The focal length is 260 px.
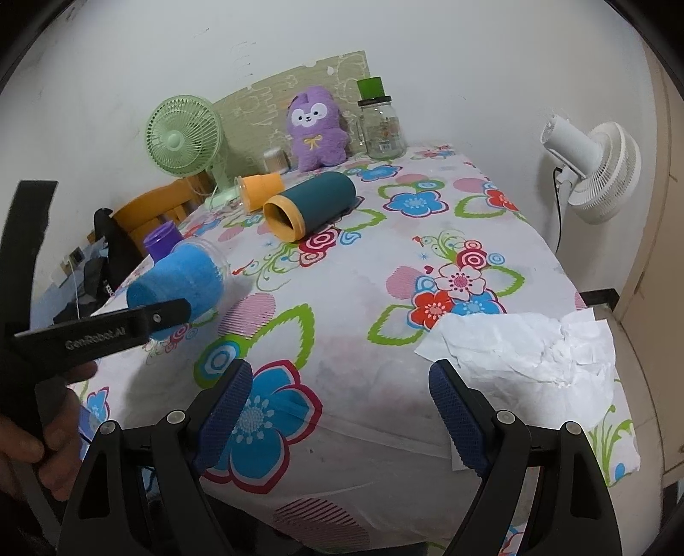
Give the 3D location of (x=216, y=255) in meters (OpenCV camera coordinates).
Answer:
(-0.176, -0.054, 0.347)

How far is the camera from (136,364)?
217 millimetres

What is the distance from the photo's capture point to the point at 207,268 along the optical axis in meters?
0.206

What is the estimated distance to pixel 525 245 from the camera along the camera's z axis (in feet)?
0.653

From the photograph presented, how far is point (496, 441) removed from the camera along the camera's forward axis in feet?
0.200

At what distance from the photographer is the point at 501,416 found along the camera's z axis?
6.8cm

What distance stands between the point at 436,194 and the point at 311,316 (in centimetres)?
24.3

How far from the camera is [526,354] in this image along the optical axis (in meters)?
0.123

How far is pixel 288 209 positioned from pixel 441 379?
0.237 m

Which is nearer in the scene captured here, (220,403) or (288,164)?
(220,403)

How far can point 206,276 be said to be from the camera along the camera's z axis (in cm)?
20.2

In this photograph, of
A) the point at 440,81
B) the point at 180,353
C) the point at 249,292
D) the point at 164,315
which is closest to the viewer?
the point at 164,315

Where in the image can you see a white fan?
(599, 171)

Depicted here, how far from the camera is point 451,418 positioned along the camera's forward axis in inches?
3.39

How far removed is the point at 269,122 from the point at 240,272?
1.825 ft

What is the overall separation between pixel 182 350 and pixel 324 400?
157mm

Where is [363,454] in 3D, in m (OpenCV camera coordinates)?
(0.012, 0.082, 0.116)

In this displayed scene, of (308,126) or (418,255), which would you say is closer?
(418,255)
